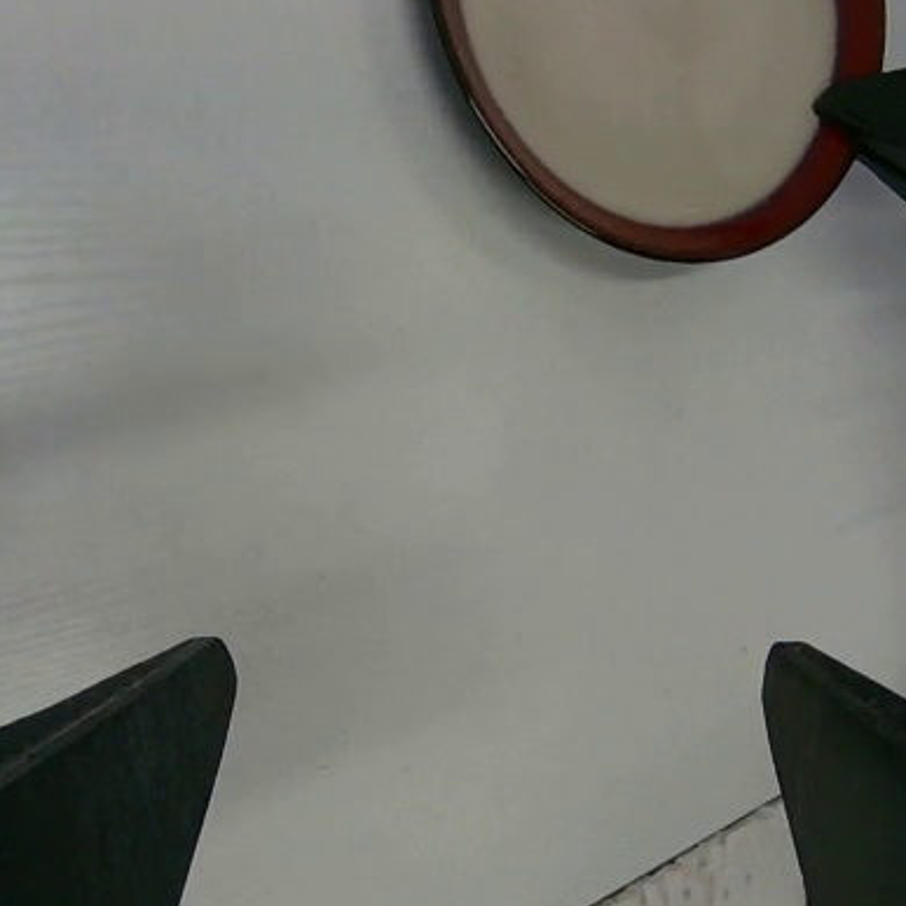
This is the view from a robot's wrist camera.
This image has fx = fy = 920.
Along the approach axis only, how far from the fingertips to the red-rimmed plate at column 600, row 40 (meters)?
0.282
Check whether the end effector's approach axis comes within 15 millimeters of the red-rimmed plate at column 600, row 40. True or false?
false
